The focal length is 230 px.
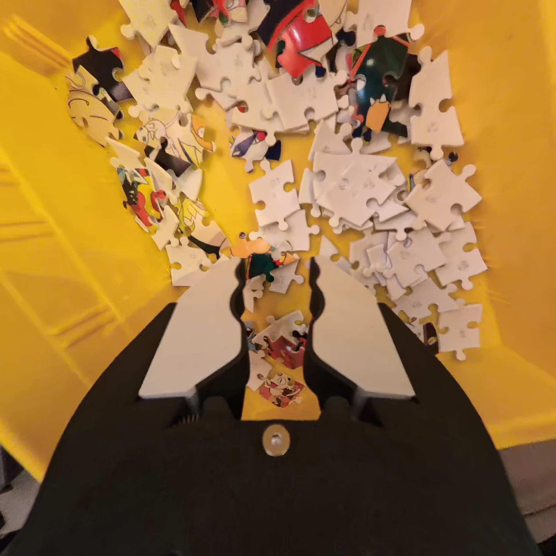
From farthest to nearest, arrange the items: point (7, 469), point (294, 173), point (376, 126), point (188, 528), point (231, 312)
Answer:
point (7, 469), point (294, 173), point (376, 126), point (231, 312), point (188, 528)

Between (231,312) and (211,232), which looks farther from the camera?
(211,232)

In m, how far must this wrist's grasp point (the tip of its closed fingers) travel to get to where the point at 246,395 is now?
0.114

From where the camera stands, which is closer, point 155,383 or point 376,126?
point 155,383

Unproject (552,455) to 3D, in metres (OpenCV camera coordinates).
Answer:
(0.216, 0.140, 0.184)

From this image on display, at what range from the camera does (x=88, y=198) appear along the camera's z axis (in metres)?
0.127

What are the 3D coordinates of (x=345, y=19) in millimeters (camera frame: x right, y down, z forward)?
(31, -118, 107)

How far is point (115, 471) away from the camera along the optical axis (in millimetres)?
45

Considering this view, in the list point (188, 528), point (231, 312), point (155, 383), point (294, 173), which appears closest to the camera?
point (188, 528)

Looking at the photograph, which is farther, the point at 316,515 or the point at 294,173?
the point at 294,173

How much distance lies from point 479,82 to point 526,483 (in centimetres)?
29.5

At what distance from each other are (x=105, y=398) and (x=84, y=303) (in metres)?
0.068

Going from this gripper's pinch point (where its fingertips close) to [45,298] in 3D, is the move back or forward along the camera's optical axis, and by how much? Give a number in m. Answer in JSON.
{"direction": "back", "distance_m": 0.048}

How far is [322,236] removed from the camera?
140mm

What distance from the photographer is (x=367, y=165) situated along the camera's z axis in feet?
0.394

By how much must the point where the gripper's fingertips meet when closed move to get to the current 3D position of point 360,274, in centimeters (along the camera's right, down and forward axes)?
(5.1, 0.8, 0.2)

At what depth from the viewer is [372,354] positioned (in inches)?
2.83

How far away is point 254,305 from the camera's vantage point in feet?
0.521

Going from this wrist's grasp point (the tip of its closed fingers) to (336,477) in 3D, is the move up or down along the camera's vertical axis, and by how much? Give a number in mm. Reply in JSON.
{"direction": "down", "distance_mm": 48}

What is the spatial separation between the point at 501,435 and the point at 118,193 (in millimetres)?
251

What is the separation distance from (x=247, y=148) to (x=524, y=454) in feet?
1.015

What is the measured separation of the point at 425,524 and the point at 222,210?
0.146m

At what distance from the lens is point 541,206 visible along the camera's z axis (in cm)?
9.4

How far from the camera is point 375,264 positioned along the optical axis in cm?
13.9

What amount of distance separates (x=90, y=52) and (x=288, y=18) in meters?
0.104

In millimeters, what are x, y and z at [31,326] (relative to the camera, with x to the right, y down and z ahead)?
(-93, 18, 88)

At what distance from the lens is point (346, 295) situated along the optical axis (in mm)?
96
